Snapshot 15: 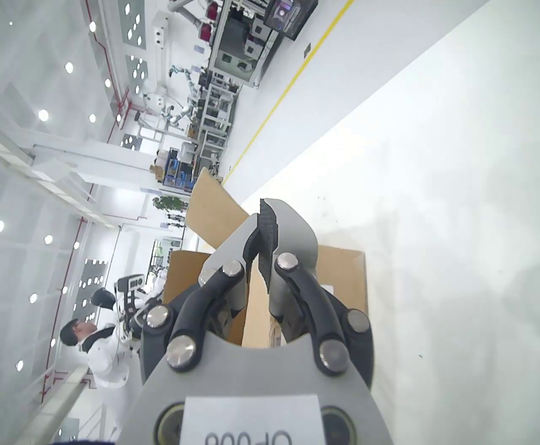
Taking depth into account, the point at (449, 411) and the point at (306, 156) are 494 millimeters apart.
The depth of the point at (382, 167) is 303 millimeters.
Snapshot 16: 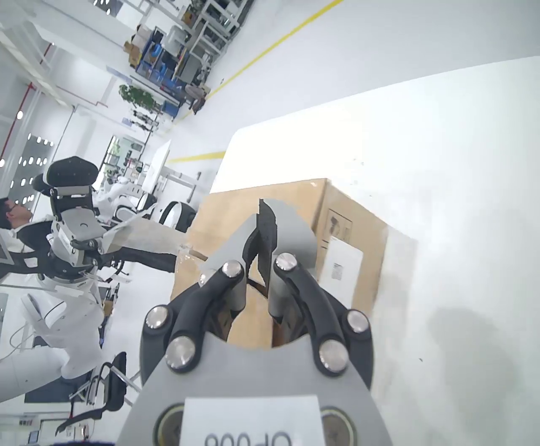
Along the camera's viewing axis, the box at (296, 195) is 220 millimeters out.
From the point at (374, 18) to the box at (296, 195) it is 1813 millimeters.
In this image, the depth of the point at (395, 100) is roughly 332 millimeters.
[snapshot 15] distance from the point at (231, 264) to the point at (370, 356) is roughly 58 millimeters
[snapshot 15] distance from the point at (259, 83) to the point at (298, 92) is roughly 1689 millimeters
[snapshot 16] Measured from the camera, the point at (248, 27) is 3450 millimeters away.
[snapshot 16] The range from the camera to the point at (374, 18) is 1250 millimeters.
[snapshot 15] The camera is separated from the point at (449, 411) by 172 millimeters.
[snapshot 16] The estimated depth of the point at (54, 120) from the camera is 5757 millimeters.
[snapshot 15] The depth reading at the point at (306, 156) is 517 millimeters.
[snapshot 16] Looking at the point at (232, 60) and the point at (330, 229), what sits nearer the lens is the point at (330, 229).
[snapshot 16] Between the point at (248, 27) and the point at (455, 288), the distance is 4746 millimeters.
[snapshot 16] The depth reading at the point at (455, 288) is 211 millimeters.
